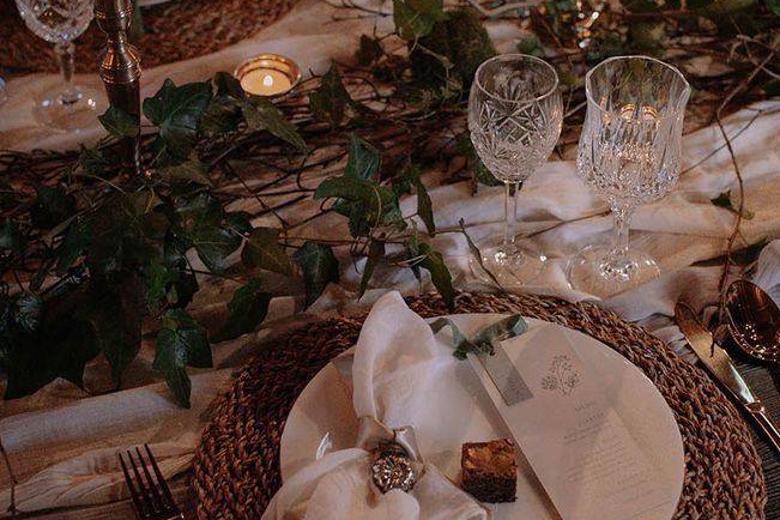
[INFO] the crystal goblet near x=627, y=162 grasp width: 0.07 m.
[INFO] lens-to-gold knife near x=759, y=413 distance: 1.20 m.
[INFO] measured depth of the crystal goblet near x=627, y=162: 1.27 m.
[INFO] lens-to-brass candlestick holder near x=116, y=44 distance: 1.22 m.
